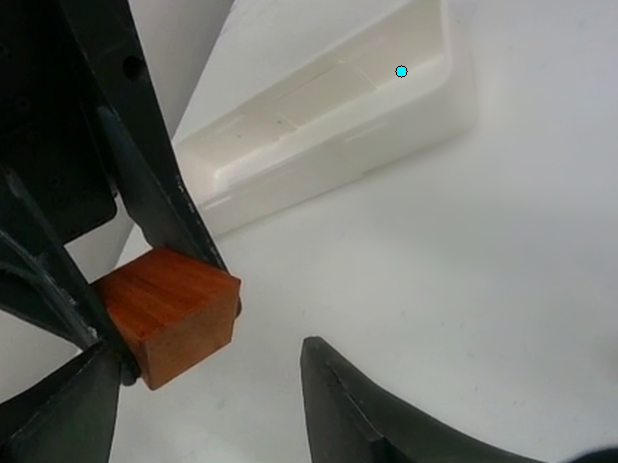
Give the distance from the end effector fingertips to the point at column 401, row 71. 38 cm.
